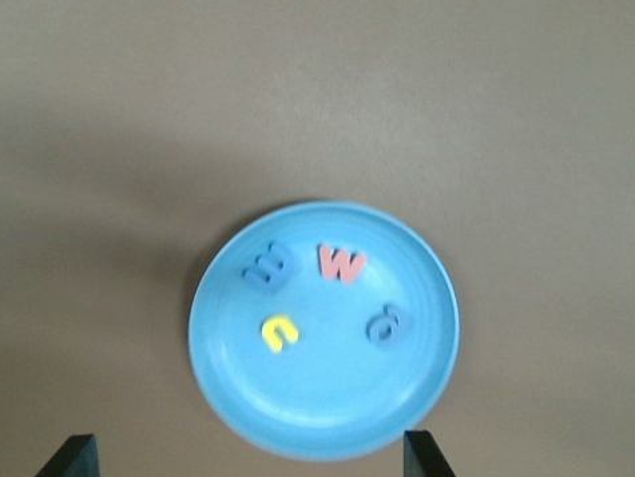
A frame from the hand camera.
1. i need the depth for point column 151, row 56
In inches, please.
13.8in
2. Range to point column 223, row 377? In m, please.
0.382m
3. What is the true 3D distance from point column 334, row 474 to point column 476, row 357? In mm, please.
149mm
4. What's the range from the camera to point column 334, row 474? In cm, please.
41.8cm
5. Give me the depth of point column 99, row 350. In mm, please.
383mm
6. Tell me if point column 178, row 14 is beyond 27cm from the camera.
yes
